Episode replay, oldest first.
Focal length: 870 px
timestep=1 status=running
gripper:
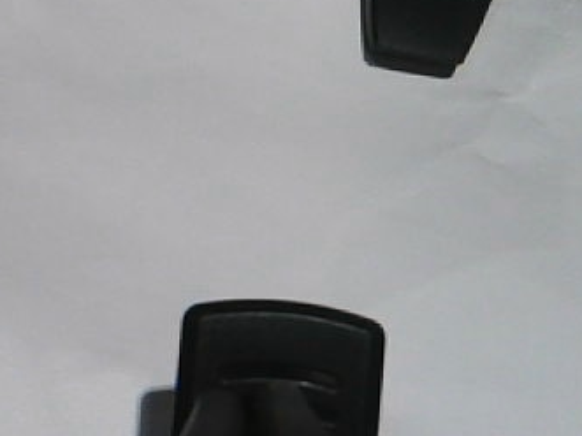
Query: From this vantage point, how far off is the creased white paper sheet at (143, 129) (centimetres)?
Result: about 23.5cm
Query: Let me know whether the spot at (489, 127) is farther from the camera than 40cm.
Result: no
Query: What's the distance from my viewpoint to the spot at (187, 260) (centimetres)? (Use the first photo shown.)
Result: about 22.2cm
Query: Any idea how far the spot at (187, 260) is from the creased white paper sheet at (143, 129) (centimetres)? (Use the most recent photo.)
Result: about 3.9cm
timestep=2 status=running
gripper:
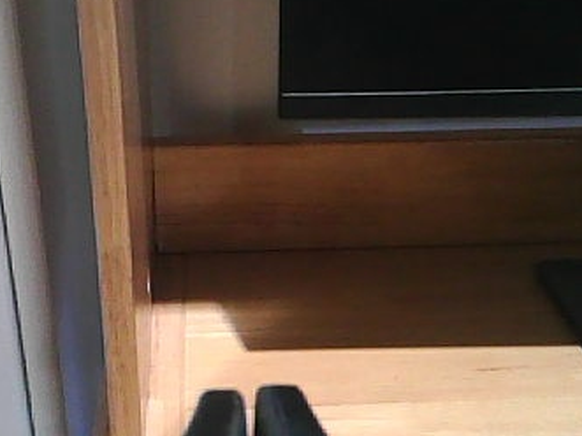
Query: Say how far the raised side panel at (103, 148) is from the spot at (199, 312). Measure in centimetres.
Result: about 21.9cm
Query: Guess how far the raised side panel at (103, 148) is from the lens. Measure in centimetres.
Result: about 34.8cm
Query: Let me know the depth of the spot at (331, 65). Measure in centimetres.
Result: about 40.2cm
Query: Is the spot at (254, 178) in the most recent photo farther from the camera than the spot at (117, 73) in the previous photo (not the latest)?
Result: yes
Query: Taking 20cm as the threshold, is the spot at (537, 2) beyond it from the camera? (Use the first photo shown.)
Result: yes
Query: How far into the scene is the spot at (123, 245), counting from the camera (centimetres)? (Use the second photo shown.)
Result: about 36.7cm
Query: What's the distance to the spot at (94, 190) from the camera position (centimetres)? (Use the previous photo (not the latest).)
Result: about 22.6cm
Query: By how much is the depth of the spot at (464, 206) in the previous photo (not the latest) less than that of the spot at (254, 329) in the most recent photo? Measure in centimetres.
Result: 29.3cm
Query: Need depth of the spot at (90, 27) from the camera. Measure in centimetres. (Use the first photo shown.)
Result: about 24.6cm
